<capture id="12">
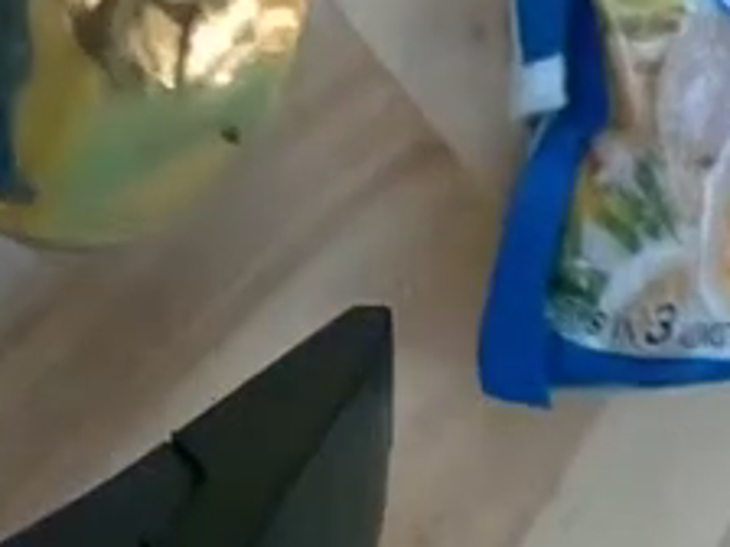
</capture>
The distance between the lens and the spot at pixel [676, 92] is 5.1 inches.
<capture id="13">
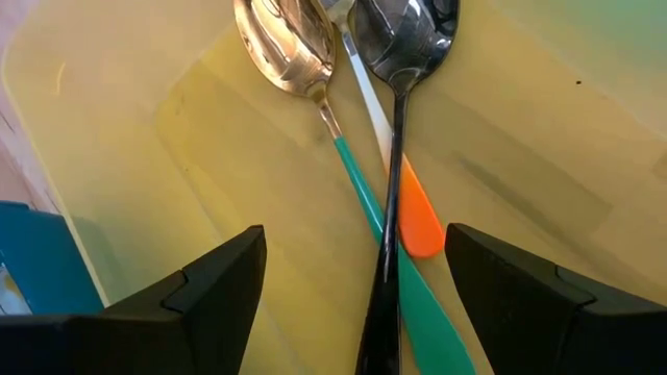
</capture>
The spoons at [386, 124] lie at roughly 6.0 inches from the camera.
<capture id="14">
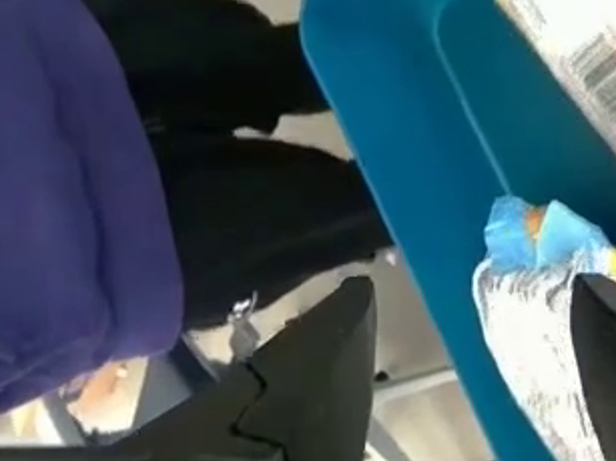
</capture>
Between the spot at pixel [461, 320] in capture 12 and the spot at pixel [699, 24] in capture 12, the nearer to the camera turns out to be the spot at pixel [699, 24] in capture 12.
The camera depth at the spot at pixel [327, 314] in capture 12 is 5.7 inches.
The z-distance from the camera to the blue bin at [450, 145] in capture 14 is 10.3 inches.
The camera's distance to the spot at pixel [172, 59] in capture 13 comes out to 7.8 inches.
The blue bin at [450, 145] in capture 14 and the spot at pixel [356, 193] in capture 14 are 19.5 inches apart.
